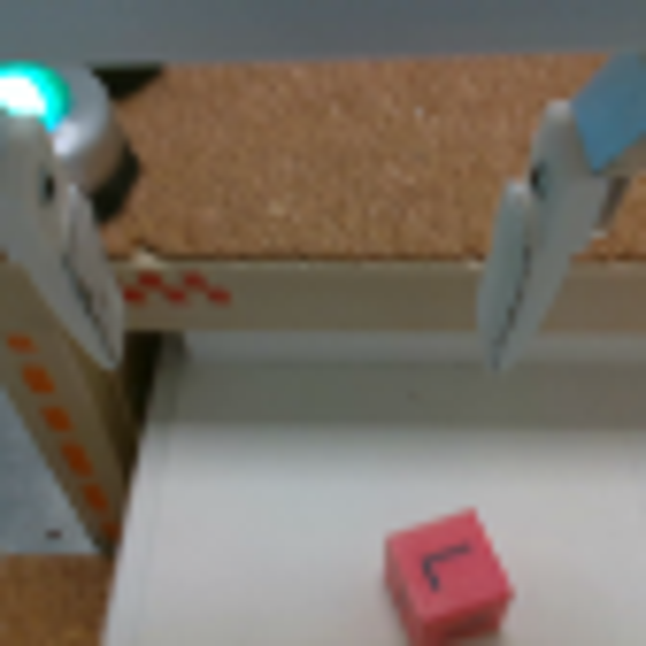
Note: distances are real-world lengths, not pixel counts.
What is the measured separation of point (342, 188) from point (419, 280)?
4.6 cm

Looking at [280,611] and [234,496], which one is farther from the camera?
[234,496]

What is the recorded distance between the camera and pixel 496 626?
0.31 m

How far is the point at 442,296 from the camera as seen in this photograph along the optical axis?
0.968ft

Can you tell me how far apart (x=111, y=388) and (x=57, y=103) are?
0.14 meters

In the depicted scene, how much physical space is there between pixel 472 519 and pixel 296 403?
108 millimetres

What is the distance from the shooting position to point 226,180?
30.8 centimetres

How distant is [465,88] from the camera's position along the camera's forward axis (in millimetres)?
338

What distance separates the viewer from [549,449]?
35.3cm

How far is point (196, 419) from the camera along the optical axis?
1.210 feet

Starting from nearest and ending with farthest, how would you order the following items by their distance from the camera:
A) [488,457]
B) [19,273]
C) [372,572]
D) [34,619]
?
1. [19,273]
2. [372,572]
3. [488,457]
4. [34,619]

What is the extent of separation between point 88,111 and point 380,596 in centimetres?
20.9

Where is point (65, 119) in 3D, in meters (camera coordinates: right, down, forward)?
(-0.089, -0.069, 0.275)

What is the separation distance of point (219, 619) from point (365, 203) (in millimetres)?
168

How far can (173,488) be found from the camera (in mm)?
348

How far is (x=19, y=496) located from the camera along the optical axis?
0.72 m

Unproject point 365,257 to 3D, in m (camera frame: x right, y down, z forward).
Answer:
(0.012, -0.024, 0.288)

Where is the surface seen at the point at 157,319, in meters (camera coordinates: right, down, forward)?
(-0.067, -0.002, 0.312)

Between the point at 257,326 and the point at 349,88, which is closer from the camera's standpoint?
the point at 257,326

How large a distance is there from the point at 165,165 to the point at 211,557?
0.16 meters

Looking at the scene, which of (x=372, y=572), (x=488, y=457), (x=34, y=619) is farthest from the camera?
(x=34, y=619)

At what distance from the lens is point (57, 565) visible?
0.44m

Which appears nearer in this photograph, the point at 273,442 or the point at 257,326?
the point at 257,326
